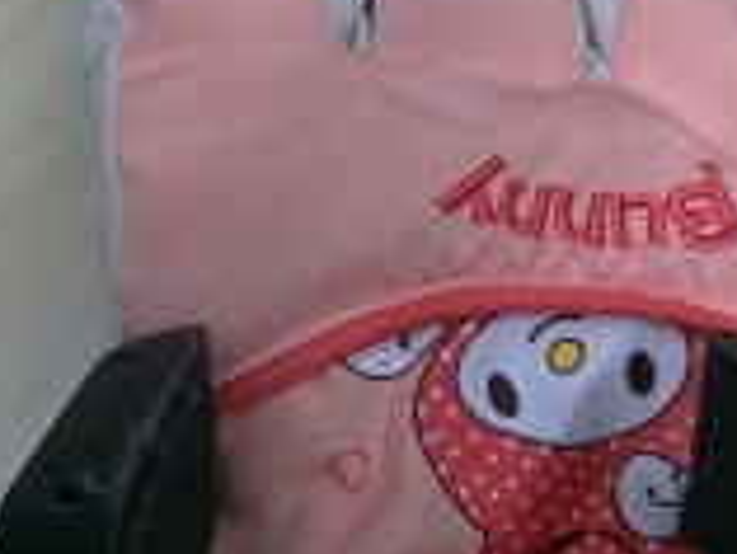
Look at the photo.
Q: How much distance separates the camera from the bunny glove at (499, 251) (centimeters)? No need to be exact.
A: About 9 centimeters
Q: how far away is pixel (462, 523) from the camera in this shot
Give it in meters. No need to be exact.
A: About 0.09 meters
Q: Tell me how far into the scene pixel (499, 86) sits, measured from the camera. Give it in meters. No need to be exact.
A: About 0.11 meters
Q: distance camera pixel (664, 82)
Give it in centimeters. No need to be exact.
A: About 12 centimeters
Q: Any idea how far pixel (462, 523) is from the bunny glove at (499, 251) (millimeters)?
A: About 25 millimeters
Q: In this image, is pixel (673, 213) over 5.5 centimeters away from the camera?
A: Yes
